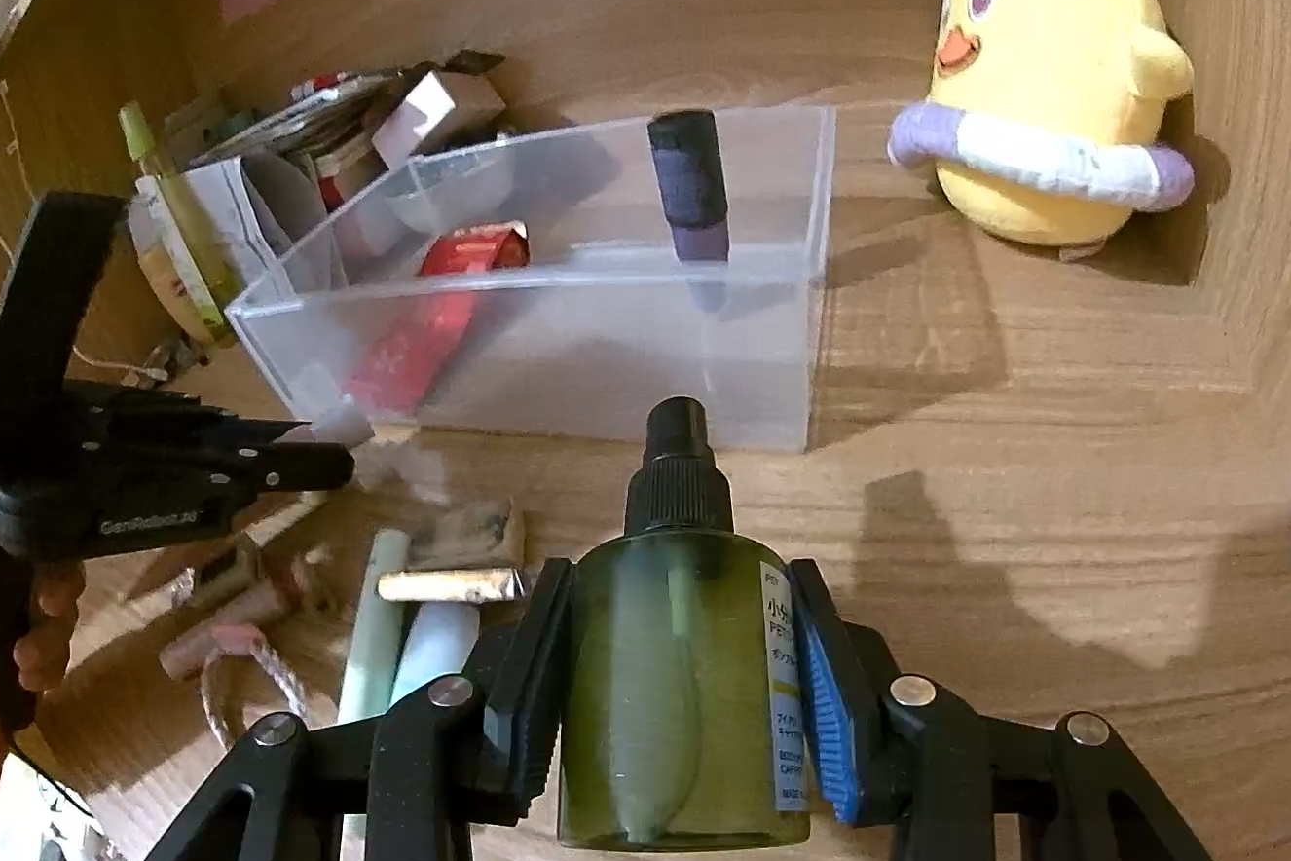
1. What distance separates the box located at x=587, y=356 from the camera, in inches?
7.6 inches from the camera.
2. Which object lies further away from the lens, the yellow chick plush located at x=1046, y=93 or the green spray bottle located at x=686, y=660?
The yellow chick plush is the farther one.
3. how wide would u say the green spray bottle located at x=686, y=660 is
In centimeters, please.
The green spray bottle located at x=686, y=660: about 3.7 centimeters.
